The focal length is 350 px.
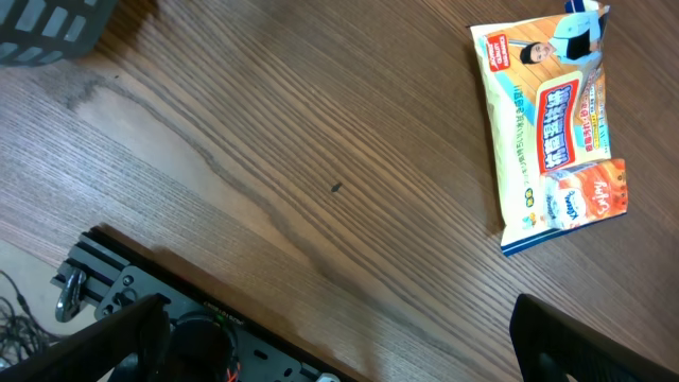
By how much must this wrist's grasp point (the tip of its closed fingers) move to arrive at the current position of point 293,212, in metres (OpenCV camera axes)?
(-0.046, -0.013, 0.251)

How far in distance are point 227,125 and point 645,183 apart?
446mm

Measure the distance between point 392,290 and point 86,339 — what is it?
13.05 inches

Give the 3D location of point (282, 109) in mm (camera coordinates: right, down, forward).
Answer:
(-55, -78, 325)

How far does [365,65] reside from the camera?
32.3 centimetres

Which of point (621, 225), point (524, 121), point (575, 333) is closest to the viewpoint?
point (575, 333)

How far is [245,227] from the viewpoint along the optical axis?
345 millimetres

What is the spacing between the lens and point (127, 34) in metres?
0.301

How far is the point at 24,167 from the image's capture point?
0.316 meters

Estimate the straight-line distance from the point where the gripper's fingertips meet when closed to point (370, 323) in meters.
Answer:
0.307

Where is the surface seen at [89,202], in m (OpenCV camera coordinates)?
(-0.241, 0.010, 0.328)

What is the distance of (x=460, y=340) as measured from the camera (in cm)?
39.4

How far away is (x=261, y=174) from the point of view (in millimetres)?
336

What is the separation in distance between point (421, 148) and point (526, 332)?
271 millimetres

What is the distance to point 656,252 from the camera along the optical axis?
1.286 feet

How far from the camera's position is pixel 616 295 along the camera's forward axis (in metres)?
0.400

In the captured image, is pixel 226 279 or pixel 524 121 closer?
pixel 524 121

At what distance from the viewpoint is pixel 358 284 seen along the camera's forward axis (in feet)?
1.209

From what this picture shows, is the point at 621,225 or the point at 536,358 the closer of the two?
the point at 536,358

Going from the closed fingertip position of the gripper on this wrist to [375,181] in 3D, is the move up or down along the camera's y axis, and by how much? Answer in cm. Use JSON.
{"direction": "up", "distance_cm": 4.4}

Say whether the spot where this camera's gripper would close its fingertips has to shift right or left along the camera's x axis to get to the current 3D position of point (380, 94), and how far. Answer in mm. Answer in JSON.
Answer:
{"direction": "right", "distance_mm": 39}

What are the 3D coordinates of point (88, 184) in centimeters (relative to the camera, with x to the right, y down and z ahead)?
(-23.9, -0.8, 32.4)

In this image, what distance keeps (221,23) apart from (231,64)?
0.115ft

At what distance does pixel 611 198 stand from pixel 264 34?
0.354 metres

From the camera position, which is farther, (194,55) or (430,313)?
(430,313)

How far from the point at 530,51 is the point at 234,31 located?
0.257m

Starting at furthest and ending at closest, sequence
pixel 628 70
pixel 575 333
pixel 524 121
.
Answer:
1. pixel 628 70
2. pixel 524 121
3. pixel 575 333
